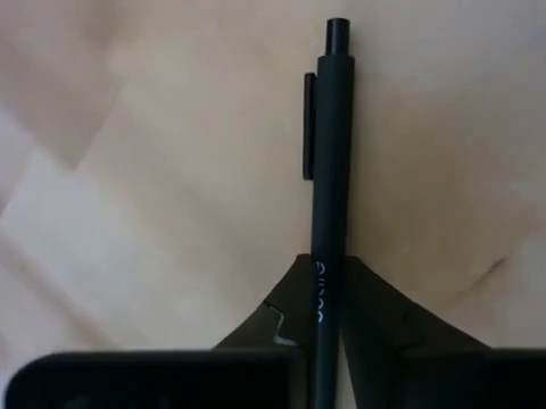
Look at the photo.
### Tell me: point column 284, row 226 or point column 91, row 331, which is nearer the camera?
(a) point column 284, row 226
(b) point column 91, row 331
a

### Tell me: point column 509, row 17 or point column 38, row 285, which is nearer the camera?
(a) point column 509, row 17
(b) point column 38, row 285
a

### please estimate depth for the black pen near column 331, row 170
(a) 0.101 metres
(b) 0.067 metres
a

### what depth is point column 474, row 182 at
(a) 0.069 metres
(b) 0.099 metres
b

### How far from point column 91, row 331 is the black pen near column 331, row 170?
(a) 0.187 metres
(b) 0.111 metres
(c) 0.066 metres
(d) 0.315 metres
b

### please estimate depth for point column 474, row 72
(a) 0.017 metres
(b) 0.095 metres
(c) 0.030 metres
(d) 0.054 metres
b

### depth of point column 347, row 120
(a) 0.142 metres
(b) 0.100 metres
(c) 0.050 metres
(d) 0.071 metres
b

